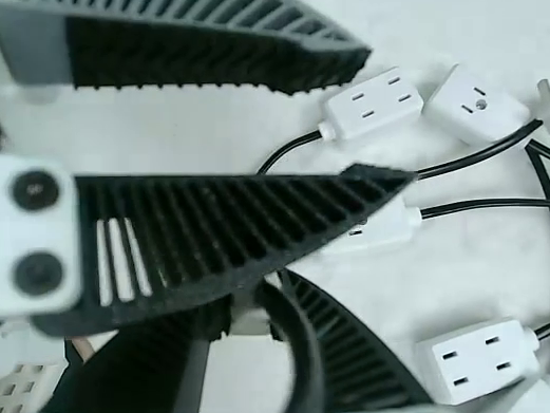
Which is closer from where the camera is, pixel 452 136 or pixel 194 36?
pixel 194 36

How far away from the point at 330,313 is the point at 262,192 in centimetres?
4.4

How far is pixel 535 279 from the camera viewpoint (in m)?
0.246

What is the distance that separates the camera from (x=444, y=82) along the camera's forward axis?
26.6 centimetres

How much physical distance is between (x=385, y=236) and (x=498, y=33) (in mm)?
162

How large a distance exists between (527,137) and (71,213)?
0.879ft

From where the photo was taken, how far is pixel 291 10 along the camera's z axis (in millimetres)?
95

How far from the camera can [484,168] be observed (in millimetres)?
268

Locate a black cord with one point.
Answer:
[298, 381]

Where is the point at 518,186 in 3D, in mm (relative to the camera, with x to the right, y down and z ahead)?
(135, -11, 264)

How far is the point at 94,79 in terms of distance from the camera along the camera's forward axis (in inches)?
3.49

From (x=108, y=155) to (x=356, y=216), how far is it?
223 mm

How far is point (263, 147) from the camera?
0.899 feet

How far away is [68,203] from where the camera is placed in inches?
2.43

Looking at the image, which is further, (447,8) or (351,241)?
(447,8)

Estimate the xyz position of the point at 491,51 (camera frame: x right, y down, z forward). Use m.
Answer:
(0.133, -0.095, 0.296)

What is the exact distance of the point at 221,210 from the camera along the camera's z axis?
0.258ft
